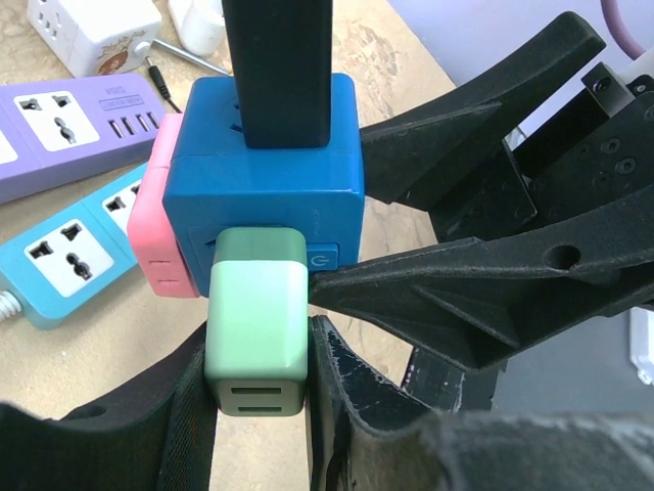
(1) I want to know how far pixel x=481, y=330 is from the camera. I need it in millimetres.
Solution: Around 176 mm.
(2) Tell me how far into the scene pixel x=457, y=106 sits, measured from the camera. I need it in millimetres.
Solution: Its depth is about 183 mm.
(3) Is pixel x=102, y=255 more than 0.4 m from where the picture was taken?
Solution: no
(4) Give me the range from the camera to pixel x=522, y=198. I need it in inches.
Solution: 7.2 in.
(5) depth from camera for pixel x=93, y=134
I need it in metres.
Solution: About 0.245 m.
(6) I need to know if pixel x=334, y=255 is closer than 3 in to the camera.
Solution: no
